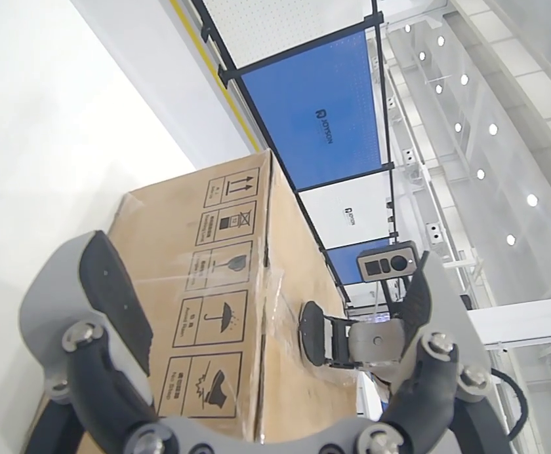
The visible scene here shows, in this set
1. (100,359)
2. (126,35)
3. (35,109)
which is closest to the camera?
(100,359)

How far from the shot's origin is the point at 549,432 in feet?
16.750

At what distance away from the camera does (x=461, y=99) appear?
21.618ft

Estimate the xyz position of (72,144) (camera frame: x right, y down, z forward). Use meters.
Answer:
(-0.183, -0.075, 0.274)

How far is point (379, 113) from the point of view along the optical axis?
263.0 cm

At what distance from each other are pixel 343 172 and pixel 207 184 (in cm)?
301.5

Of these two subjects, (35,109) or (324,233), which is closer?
(35,109)

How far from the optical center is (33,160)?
23.5cm

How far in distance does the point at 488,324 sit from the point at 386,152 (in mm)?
3422

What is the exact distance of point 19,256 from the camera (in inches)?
8.25

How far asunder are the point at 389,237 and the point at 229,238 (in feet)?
13.369

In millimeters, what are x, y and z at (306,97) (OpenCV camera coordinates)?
(244, -1015, 2484)

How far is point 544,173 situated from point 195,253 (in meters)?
6.823

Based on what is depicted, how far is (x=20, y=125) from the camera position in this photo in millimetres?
231

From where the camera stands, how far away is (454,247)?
6.473m

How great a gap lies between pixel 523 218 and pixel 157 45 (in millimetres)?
6413

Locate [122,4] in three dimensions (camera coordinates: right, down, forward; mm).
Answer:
(-691, -1012, 1385)

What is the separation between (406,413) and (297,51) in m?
2.478

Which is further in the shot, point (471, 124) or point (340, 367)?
point (471, 124)

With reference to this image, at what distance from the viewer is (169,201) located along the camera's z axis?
28.0cm

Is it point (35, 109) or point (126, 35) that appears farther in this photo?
point (126, 35)

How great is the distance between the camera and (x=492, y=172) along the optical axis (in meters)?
6.260

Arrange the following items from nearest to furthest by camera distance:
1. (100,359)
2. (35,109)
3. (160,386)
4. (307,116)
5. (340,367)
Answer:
(100,359) → (160,386) → (35,109) → (340,367) → (307,116)
